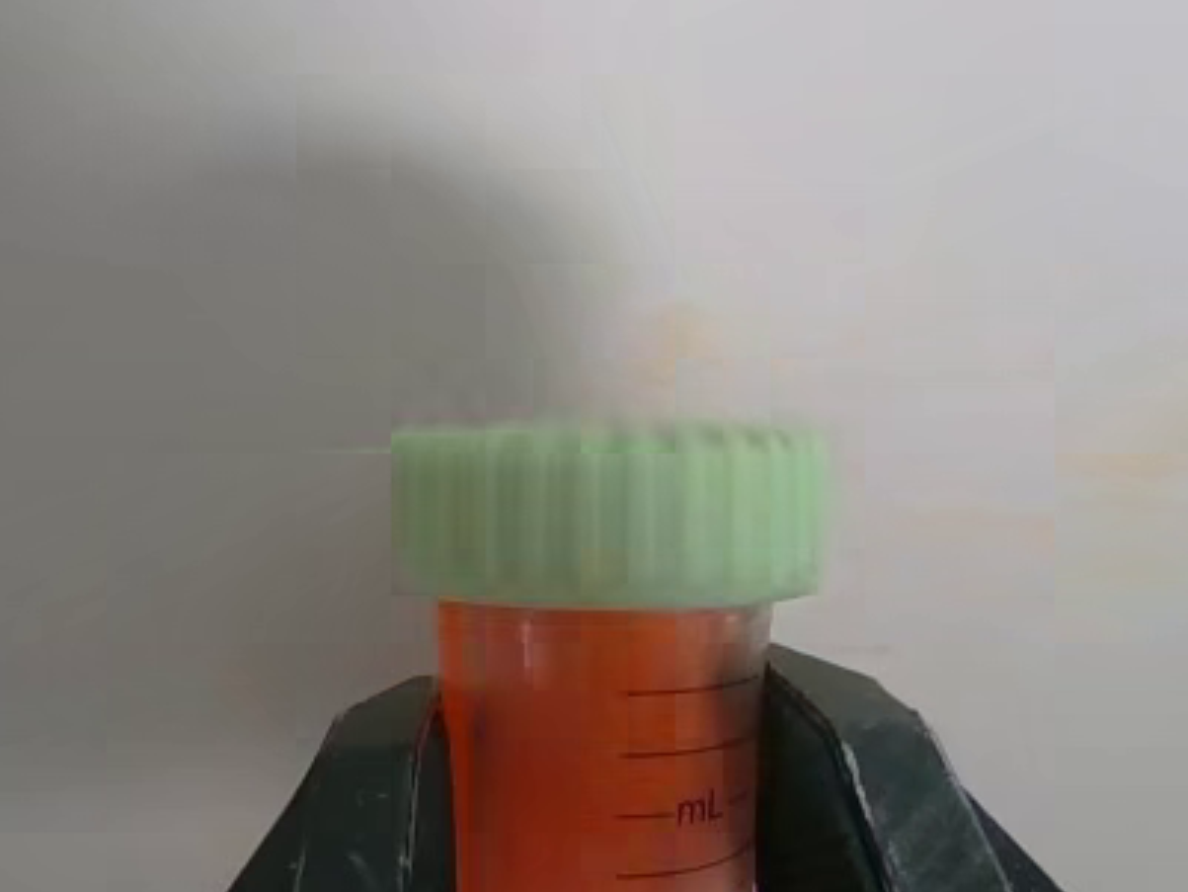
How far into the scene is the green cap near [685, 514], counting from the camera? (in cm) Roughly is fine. 8
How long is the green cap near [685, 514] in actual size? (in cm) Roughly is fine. 3
